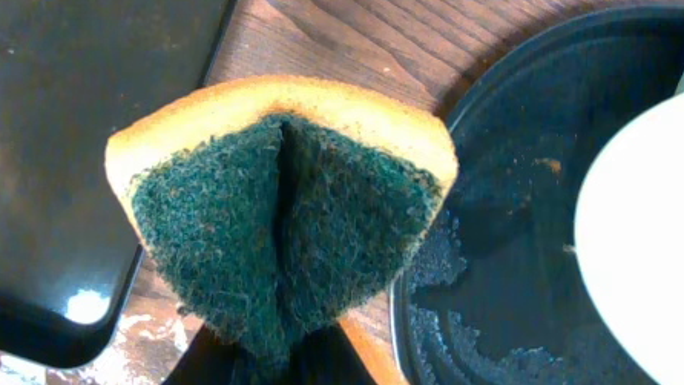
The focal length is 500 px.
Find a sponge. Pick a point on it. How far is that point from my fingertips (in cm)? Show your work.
Where the fingertips would meet: pixel (268, 307), depth: about 9.5 cm
Sponge: pixel (246, 207), depth: about 6.8 cm
Ahead = object depth - fingertip depth = 6.8 - 9.5 = -2.7 cm
Right of the fingertips: about -0.3 cm
Down from the fingertips: about -2.3 cm
Total distance = sqrt(ahead^2 + right^2 + down^2) = sqrt((-2.7)^2 + (-0.3)^2 + (-2.3)^2) = 3.6 cm
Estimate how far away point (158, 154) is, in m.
0.06
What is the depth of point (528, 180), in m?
0.32
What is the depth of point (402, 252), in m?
0.07
